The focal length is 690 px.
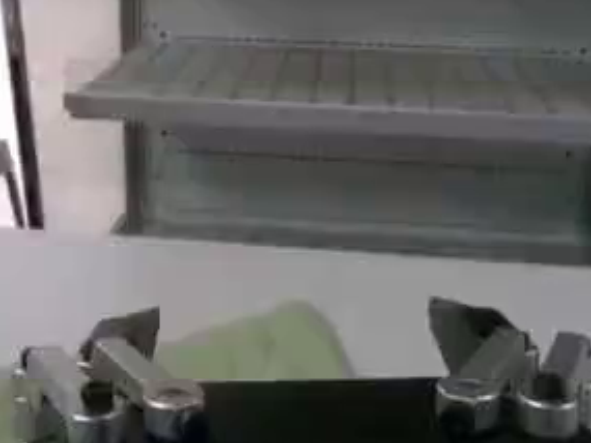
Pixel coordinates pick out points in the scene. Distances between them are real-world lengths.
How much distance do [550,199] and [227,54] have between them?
682 millimetres

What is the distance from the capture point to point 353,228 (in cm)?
139.5

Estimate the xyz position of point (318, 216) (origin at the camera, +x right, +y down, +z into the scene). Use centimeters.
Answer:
(4.5, -1.2, 140.6)

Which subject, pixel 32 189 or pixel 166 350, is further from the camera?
pixel 32 189

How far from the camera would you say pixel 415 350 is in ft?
1.16

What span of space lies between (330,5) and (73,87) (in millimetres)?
506

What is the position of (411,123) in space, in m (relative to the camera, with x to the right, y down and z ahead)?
(0.160, -0.137, 0.948)

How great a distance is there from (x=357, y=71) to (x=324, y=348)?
33.00 inches

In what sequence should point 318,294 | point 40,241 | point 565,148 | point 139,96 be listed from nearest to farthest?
1. point 318,294
2. point 40,241
3. point 139,96
4. point 565,148

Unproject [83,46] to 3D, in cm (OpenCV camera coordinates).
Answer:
(-38.7, -32.0, 122.9)

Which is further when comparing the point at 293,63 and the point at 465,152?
the point at 465,152

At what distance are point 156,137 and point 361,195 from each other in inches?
16.87

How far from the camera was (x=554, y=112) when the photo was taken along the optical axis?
96.0 cm

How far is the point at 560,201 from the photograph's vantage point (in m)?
1.34

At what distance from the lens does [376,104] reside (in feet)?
3.16

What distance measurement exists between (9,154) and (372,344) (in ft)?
4.47

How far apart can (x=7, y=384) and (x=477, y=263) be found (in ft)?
0.91

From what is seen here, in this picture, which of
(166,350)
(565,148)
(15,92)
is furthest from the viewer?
(565,148)

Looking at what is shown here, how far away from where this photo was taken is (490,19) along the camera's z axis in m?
1.24

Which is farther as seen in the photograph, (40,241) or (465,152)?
(465,152)

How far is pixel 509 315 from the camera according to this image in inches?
15.15

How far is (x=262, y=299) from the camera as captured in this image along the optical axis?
15.43 inches

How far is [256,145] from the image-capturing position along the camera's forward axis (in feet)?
4.46
